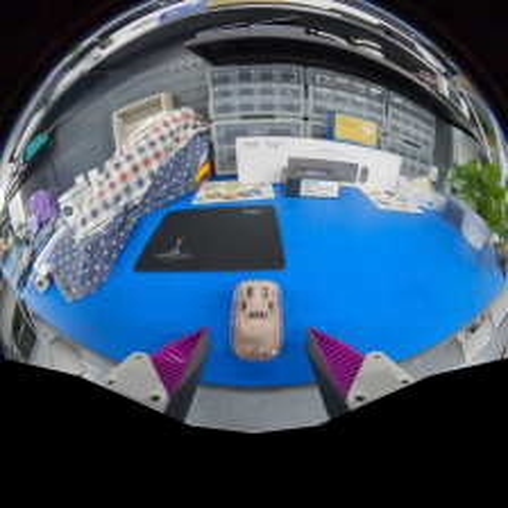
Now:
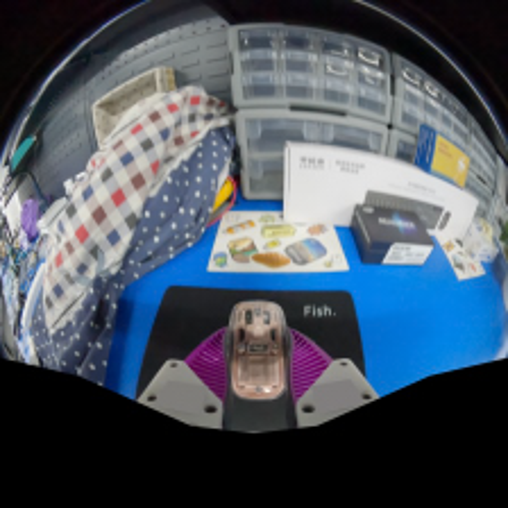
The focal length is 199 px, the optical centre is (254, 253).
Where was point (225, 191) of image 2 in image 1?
[204, 169]
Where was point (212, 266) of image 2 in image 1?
[194, 202]
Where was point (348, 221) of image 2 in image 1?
[279, 179]
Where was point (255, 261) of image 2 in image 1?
[219, 198]
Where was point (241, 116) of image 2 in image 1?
[213, 125]
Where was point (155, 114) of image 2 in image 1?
[166, 122]
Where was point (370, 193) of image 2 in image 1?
[291, 159]
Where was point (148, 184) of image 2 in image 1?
[162, 158]
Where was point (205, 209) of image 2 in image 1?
[192, 175]
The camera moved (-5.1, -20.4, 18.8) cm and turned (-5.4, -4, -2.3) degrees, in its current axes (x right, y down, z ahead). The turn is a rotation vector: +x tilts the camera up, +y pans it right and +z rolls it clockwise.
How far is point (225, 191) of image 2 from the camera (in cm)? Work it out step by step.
Same point in image 1: (204, 169)
Lens distortion: too large to triangulate
Depth ≈ 35.9 cm
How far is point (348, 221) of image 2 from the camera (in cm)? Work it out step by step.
Same point in image 1: (279, 179)
Lens distortion: too large to triangulate
Depth ≈ 33.6 cm
